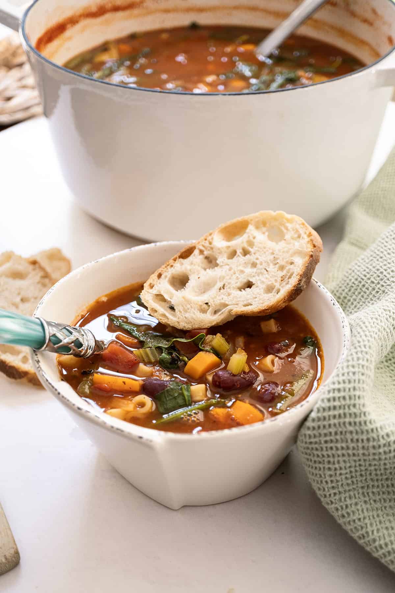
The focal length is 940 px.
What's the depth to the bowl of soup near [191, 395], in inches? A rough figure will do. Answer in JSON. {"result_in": 18}
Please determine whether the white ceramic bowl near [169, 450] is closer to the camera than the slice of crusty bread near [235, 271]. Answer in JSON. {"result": true}
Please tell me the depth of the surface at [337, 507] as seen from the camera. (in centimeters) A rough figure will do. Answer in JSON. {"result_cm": 43}
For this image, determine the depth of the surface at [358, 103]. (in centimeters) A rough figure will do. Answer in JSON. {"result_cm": 55}
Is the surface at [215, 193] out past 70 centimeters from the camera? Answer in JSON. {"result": false}
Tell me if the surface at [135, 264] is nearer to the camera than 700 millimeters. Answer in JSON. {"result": true}
